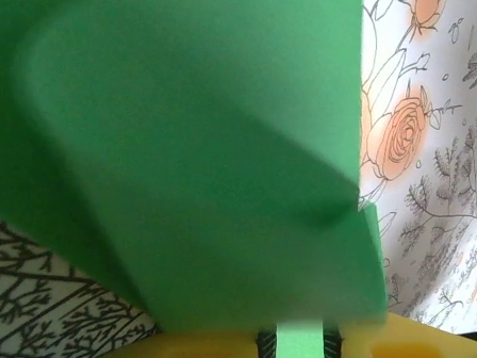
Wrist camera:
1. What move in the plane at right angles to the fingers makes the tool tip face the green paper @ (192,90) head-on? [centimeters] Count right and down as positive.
-1.6, -5.6
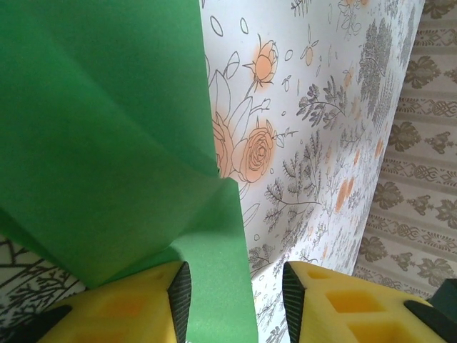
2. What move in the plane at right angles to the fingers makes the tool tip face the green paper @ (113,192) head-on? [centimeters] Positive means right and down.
-3.0, -3.8
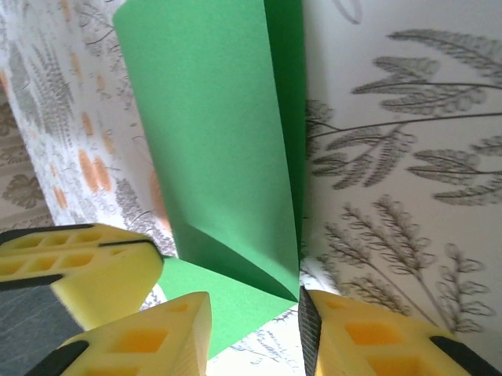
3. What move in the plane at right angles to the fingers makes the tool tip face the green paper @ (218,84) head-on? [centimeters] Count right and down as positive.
-1.2, -6.0
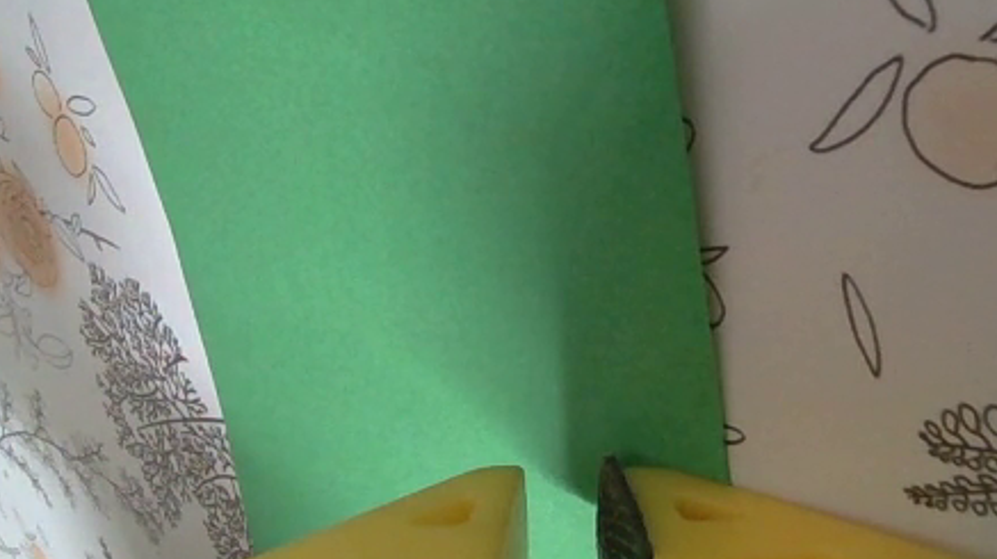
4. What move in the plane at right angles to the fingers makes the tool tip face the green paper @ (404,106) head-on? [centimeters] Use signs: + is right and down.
-1.8, -3.8
